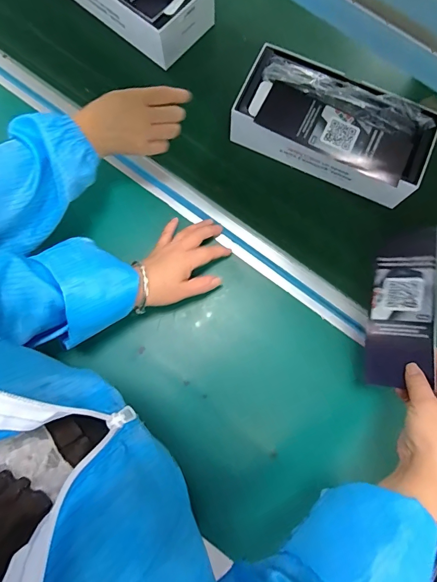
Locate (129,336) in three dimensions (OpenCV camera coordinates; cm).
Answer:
(-11.5, 5.7, 50.3)

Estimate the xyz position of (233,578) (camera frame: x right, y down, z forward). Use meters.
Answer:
(0.013, 0.235, 0.329)

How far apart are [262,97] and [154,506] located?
1.518 feet

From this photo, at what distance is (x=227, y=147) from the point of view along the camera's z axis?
55.2cm

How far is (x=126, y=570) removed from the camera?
0.197m

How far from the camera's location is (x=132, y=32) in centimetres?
54.0

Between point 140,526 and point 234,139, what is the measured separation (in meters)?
0.487

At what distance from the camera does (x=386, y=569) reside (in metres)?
0.307

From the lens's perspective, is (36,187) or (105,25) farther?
(105,25)

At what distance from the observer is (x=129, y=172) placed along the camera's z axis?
51.3 cm

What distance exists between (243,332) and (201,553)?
0.286 meters

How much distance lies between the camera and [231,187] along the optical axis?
21.48 inches

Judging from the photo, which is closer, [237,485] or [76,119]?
[76,119]

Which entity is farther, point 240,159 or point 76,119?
point 240,159

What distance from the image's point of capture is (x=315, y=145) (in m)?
0.471

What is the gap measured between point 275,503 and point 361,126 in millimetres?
495

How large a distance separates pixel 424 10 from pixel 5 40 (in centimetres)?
64.4

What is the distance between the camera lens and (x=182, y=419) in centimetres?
51.9

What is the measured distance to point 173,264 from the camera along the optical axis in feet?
1.496

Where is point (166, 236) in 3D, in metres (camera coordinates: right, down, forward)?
(-0.068, -0.073, 0.502)

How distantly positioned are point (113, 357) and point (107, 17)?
0.495 m
